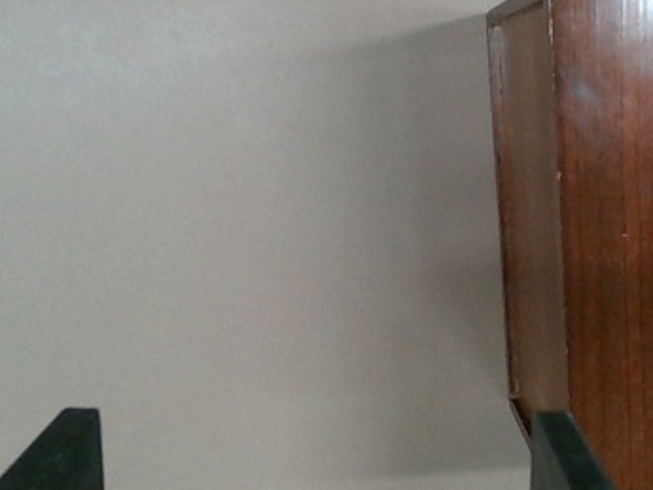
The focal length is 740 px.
Q1. What's the distance to pixel (229, 373) from the camera position? Use metres. Use a full sentence.
A1. From where the picture was taken, pixel (229, 373) is about 0.674 m away.

Q2. What's the distance to pixel (534, 405) from the camera position? Use metres. Use a full sentence.
A2. From where the picture was taken, pixel (534, 405) is about 0.558 m away.

Q3. What's the distance to pixel (86, 55) from the camera position? Use metres. Use a full sentence.
A3. From where the picture was taken, pixel (86, 55) is about 0.621 m away.

Q4. What's the distance to pixel (379, 125) from the camera position? Use metres. Use a full sentence.
A4. From where the picture was taken, pixel (379, 125) is about 0.620 m away.

Q5. What's the distance to pixel (243, 426) from the camera position? Use metres. Use a full sentence.
A5. From where the picture was taken, pixel (243, 426) is about 0.683 m away.

